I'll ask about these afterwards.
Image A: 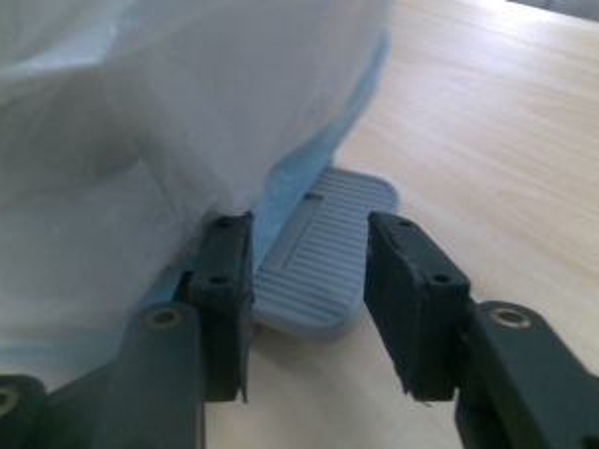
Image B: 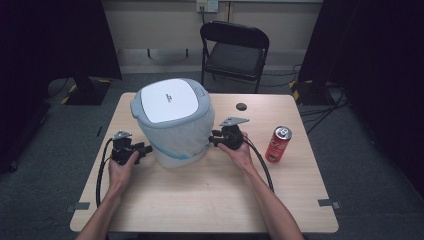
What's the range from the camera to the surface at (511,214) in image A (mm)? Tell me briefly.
Approximately 191 millimetres.

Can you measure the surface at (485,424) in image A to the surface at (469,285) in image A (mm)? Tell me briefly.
That's roughly 22 millimetres.

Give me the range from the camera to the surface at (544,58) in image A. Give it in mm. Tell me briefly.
Estimated at 272 millimetres.

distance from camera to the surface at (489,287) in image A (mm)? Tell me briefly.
Close to 168 millimetres.

